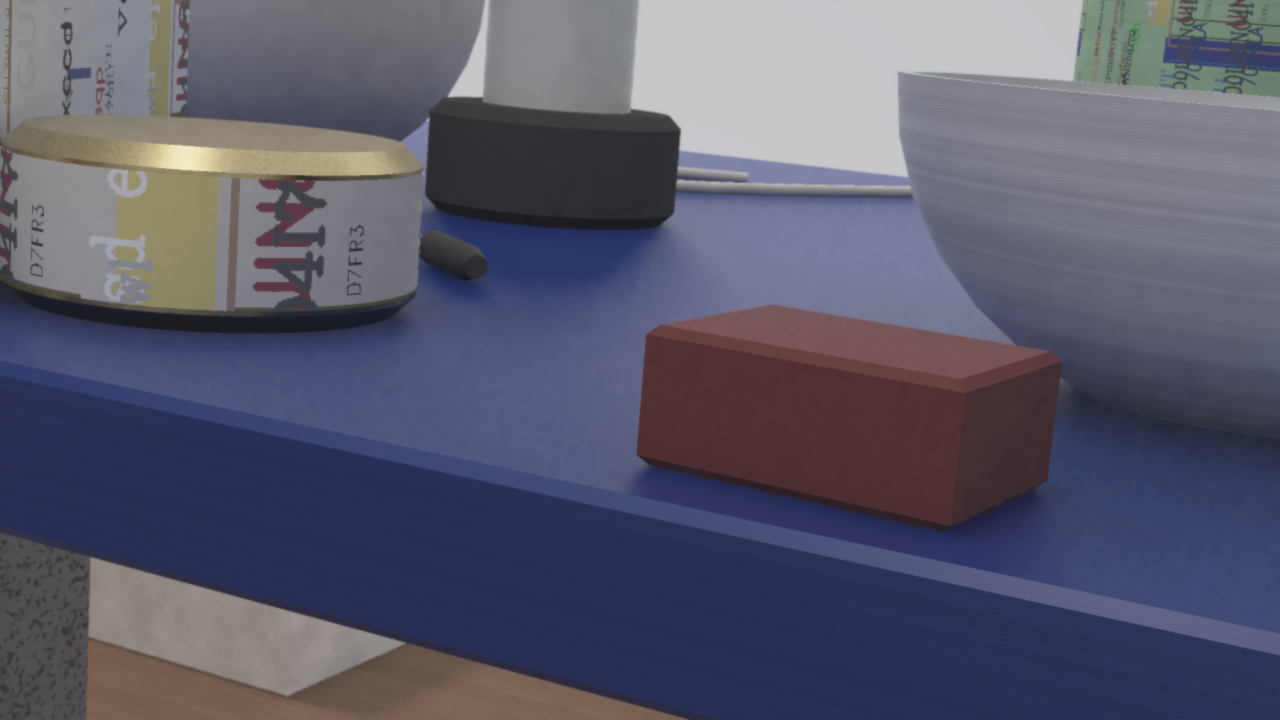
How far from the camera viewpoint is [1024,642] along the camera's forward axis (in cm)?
23.1

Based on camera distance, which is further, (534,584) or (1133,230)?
(1133,230)

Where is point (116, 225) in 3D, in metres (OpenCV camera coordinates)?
(-0.097, -0.025, 0.344)

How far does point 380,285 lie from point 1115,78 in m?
0.240

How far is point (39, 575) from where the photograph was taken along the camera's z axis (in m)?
1.168

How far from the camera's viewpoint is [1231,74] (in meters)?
0.490

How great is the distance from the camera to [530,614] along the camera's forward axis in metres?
0.266

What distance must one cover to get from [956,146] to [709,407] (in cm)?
8.9

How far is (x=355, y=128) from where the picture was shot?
0.674 metres

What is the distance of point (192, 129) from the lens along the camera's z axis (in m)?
0.385

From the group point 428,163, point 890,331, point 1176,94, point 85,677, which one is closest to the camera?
point 890,331

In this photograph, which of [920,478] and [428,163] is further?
[428,163]

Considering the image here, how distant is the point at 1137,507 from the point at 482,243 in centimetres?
27.6

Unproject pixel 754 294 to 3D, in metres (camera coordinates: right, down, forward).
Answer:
(0.028, -0.016, 0.461)

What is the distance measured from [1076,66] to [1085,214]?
0.241 metres

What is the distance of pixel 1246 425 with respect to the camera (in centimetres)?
33.1

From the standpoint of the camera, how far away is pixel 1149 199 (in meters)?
0.300
